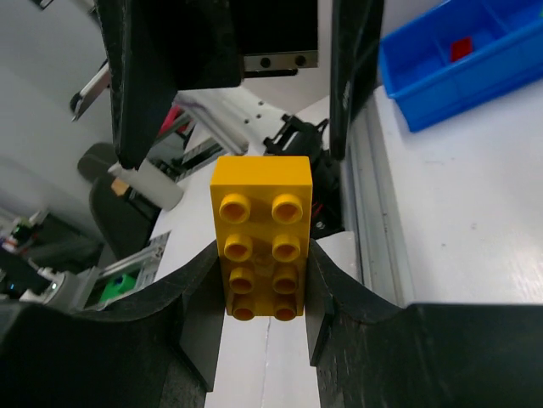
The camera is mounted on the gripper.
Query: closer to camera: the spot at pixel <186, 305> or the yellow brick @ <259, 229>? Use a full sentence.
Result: The nearer to the camera, of the spot at pixel <186, 305> and the yellow brick @ <259, 229>, is the spot at pixel <186, 305>.
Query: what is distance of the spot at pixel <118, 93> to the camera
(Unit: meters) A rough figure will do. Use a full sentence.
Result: Measured from the camera, the spot at pixel <118, 93> is 0.13 m away.
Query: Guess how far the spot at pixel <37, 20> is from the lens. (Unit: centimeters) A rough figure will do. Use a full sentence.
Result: Along the camera's viewing axis, the spot at pixel <37, 20> is 214 cm out.
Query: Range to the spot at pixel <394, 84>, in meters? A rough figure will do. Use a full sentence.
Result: The z-distance from the camera to the spot at pixel <394, 84> is 0.56 m.
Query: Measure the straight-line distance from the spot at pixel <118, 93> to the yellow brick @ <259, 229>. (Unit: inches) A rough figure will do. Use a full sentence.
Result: Between the spot at pixel <118, 93> and the yellow brick @ <259, 229>, the distance is 3 in.
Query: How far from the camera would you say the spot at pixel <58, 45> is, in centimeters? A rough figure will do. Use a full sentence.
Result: The spot at pixel <58, 45> has a depth from the camera of 223 cm.
